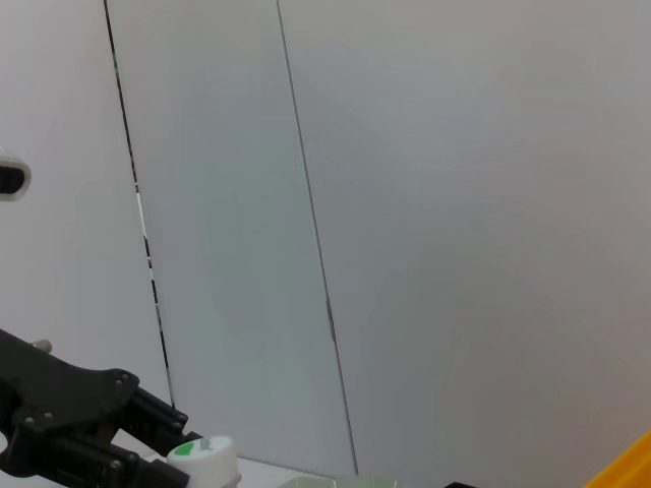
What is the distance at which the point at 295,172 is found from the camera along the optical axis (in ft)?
2.322

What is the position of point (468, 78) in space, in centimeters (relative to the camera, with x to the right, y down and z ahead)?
(11.7, -14.4, 53.4)

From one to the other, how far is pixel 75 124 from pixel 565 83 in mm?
717

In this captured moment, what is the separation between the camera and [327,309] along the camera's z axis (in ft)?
2.304

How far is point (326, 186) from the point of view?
2.218 ft

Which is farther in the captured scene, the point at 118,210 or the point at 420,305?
the point at 118,210

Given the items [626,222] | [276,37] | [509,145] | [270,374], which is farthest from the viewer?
[270,374]

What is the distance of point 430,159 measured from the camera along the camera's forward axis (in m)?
0.573

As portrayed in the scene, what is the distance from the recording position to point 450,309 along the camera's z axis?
0.580 m

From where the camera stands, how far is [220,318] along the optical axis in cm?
86.0

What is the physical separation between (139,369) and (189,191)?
0.296 metres

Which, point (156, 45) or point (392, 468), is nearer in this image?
point (392, 468)

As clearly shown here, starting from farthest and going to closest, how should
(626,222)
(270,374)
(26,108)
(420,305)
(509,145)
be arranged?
(26,108)
(270,374)
(420,305)
(509,145)
(626,222)

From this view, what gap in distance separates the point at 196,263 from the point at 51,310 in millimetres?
213

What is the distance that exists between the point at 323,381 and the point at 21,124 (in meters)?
0.560

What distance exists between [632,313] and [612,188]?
0.312ft

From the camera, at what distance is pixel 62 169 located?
90.4 cm

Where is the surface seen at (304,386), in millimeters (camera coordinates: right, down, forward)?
(-33, 172, 749)

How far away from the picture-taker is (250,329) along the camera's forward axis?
31.97 inches

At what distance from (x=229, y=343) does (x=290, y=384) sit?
0.423 feet

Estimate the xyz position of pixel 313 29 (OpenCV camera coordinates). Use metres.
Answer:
(-0.020, -0.229, 0.656)

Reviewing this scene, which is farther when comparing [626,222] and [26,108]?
[26,108]

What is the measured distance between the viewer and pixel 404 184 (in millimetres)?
599
